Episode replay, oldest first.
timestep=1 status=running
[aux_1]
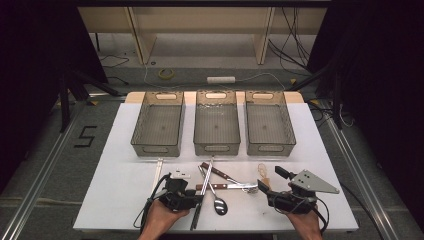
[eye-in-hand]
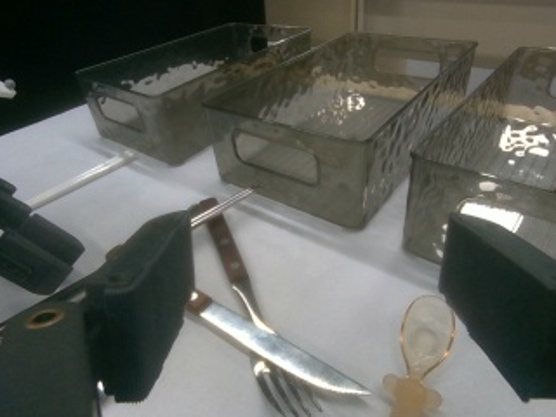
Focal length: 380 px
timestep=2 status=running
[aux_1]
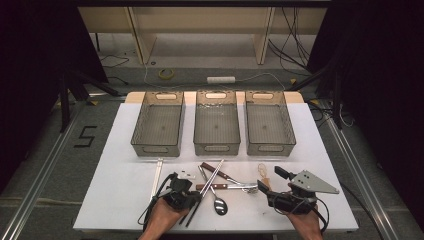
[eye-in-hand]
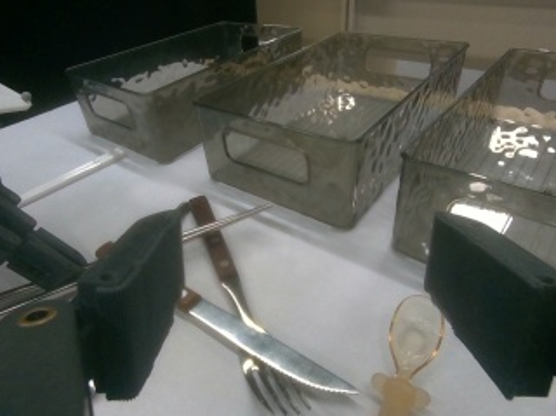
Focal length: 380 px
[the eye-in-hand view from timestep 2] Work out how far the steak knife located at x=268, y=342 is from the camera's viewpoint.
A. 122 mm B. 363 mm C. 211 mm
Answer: C. 211 mm
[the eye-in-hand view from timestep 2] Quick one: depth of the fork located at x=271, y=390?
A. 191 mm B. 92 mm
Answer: A. 191 mm
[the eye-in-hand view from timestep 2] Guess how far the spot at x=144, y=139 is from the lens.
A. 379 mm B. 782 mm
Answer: A. 379 mm
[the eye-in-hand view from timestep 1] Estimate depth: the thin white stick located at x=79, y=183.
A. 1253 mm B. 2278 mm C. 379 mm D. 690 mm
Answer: C. 379 mm
